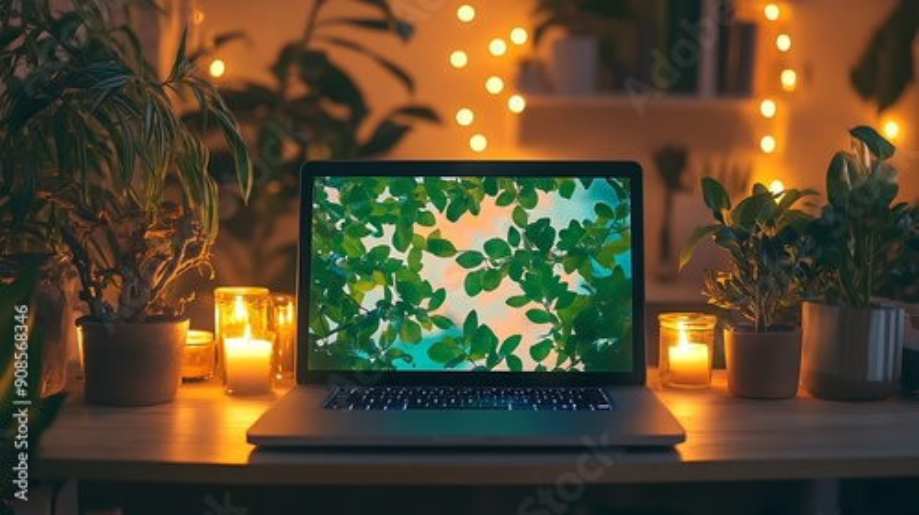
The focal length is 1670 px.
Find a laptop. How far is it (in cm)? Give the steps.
Pixel: (471, 308)
Opposite edges: (298, 315), (644, 304)
Size in the image = √((644 − 298)² + (315 − 304)²) = 346 px
Real size ≈ 33.0 cm
Depth = focal length × real size ÷ size in the image = 1670 × 33.0 ÷ 346 = 159.3 cm
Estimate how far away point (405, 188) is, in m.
1.613
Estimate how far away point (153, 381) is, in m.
1.537
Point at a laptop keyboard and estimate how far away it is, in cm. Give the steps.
Pixel: (467, 398)
Opposite edges: (328, 401), (611, 401)
Size in the image = 611 − 328 = 283 px
Real size ≈ 25.8 cm
Depth = focal length × real size ÷ size in the image = 1670 × 25.8 ÷ 283 = 152.2 cm
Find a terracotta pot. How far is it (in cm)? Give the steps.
Pixel: (131, 361)
Opposite edges: (83, 368), (181, 355)
Size in the image = √((181 − 83)² + (368 − 355)²) = 99 px
Real size ≈ 9.0 cm
Depth = focal length × real size ÷ size in the image = 1670 × 9.0 ÷ 99 = 151.8 cm
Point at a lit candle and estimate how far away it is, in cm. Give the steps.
Pixel: (247, 365)
Opposite edges: (247, 326), (249, 392)
Size in the image = √((249 − 247)² + (392 − 326)²) = 66 px
Real size ≈ 6.3 cm
Depth = focal length × real size ÷ size in the image = 1670 × 6.3 ÷ 66 = 159.4 cm
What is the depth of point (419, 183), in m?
1.614
